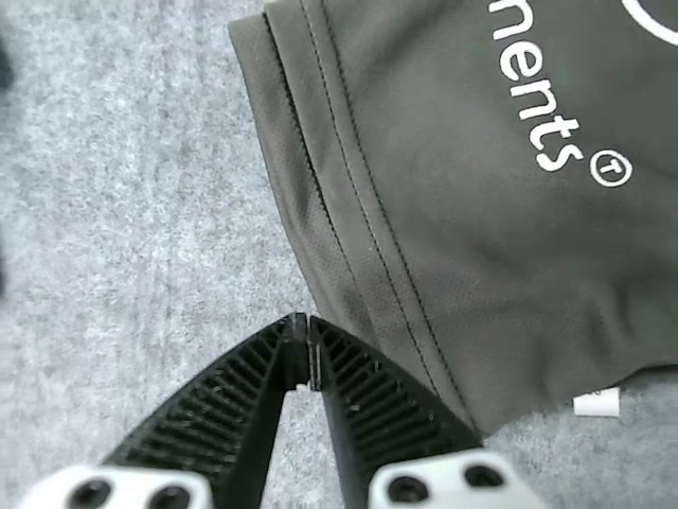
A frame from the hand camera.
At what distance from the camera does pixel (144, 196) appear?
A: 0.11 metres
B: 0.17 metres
B

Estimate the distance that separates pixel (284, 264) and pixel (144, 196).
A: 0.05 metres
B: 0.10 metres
A

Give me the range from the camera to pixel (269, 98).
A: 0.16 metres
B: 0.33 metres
A

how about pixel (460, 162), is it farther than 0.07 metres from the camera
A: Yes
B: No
A

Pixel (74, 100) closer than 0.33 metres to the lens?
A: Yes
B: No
A

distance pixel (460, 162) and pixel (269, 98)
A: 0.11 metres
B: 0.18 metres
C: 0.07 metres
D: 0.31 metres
C

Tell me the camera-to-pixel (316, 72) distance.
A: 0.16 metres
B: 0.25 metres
A

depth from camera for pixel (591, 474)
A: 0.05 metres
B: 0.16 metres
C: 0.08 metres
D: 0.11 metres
B

